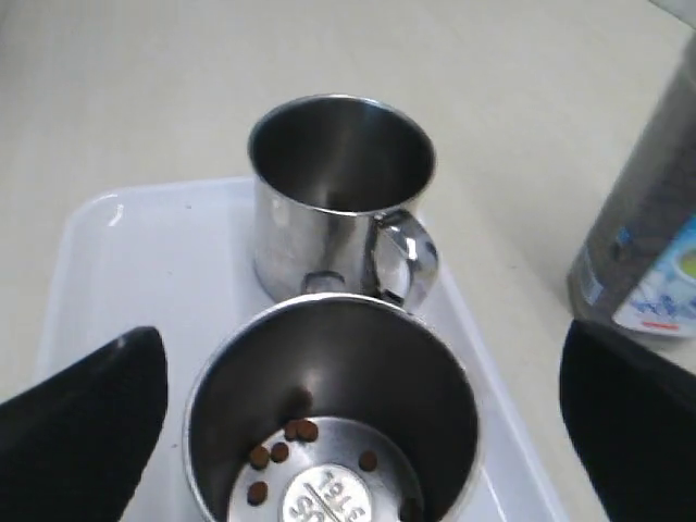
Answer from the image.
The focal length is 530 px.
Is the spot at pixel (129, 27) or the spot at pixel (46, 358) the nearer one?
the spot at pixel (46, 358)
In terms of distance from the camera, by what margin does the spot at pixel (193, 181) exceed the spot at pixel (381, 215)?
0.123 metres
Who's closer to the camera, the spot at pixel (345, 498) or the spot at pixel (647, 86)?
the spot at pixel (345, 498)
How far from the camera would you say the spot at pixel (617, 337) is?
0.108 metres
